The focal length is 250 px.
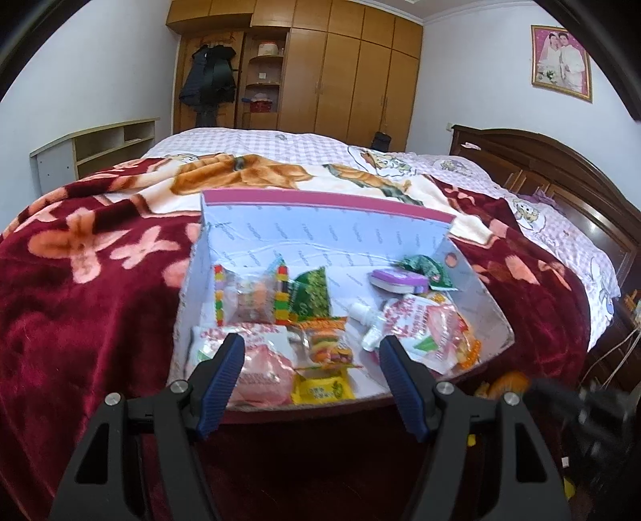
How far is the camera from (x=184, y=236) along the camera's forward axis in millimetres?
284

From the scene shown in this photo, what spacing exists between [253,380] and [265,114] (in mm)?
3051

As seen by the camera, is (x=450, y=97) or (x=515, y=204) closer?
(x=515, y=204)

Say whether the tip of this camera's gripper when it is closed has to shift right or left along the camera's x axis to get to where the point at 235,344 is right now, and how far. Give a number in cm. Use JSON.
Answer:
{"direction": "left", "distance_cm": 3.3}

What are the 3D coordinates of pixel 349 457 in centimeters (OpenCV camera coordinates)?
(2.9, 13.7, 14.4)

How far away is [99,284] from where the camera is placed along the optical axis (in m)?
0.192

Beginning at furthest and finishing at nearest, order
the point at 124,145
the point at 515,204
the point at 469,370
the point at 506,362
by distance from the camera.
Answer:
the point at 124,145
the point at 515,204
the point at 506,362
the point at 469,370

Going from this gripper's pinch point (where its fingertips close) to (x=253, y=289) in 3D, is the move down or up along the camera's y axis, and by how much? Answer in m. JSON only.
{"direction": "up", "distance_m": 0.024}

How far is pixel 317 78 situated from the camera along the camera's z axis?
2074 millimetres

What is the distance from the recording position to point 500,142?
1.254m

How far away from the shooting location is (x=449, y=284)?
0.247 m

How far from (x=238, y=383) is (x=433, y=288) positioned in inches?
7.90

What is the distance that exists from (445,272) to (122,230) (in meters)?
0.446

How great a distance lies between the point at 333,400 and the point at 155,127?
7.650 ft

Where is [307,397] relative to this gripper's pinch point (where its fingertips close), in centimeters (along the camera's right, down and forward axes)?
(-0.2, 4.8, 2.1)

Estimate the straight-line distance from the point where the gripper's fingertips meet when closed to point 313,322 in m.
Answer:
0.059

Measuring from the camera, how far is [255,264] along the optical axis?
259mm

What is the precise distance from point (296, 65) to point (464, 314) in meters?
2.886

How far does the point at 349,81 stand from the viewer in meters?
2.122

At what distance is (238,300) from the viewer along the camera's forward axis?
6.79 inches

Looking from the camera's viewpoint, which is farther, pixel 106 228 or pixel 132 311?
pixel 106 228

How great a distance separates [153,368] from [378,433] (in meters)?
0.183

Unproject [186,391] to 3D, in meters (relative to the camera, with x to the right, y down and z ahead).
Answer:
(-0.042, 0.040, 0.069)

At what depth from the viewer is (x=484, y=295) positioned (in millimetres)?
217

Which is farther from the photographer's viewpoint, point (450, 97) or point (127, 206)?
point (450, 97)

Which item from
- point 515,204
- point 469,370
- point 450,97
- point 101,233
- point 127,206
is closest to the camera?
point 469,370

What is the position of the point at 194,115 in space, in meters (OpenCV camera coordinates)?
(-1.532, -2.100, 2.500)
